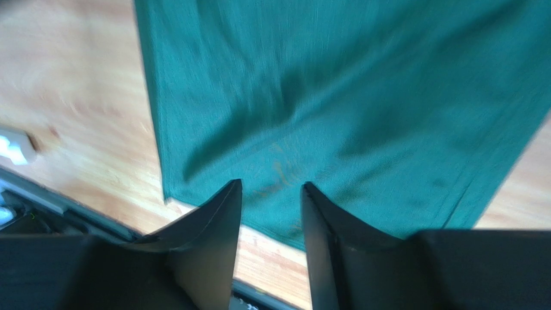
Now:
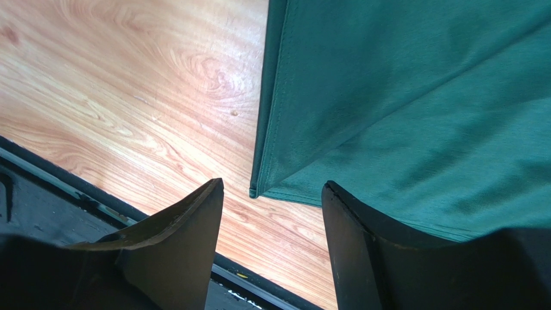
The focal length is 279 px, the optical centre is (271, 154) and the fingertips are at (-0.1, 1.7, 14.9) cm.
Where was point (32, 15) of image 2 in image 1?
[59, 116]
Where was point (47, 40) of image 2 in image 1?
[73, 131]
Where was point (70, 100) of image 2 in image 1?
[98, 170]
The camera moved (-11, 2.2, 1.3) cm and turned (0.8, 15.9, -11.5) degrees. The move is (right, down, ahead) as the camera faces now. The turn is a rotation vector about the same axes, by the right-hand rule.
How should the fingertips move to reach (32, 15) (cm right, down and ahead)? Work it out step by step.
Match in image 1: (59, 116)
Lens distortion: small
Without the rotation = (59, 116) rotated by (-0.8, -15.9, 11.5) degrees = (-82, 45)
Disparity in x = -82 - 32 = -114 px
Pixels from centre = -82 - 271 = -353 px
Depth = (focal length × move right - pixels from centre × move ahead) / disparity = (279 × (-11) - (-353) × 1.3) / (-114) = (-3069 - (-458.9)) / (-114) = -2610.1 / (-114) = 22.9 cm
Right of the camera ≈ -19.9 cm
Down from the camera ≈ -11.5 cm
From the fingertips = (right, down, depth) - fingertips = (-19.9, -11.5, 22.9) - (-0.1, 1.7, 14.9) = (-19.8, -13.2, 8.0) cm
Would closing now pinch that exact spot? no
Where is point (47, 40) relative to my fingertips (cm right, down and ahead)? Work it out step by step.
Match in image 1: (73, 131)
Lens distortion: small
Without the rotation = (73, 131) rotated by (-0.8, -15.9, 11.5) degrees = (-63, 69)
Disparity in x = -63 - 47 = -110 px
Pixels from centre = -63 - 271 = -334 px
Depth = (focal length × move right - pixels from centre × move ahead) / disparity = (279 × (-11) - (-334) × 1.3) / (-110) = (-3069 - (-434.2)) / (-110) = -2634.8 / (-110) = 24.0 cm
Right of the camera ≈ -19.6 cm
Down from the camera ≈ -10.0 cm
From the fingertips = (right, down, depth) - fingertips = (-19.6, -10.0, 24.0) - (-0.1, 1.7, 14.9) = (-19.5, -11.7, 9.1) cm
Would closing now pinch that exact spot? no
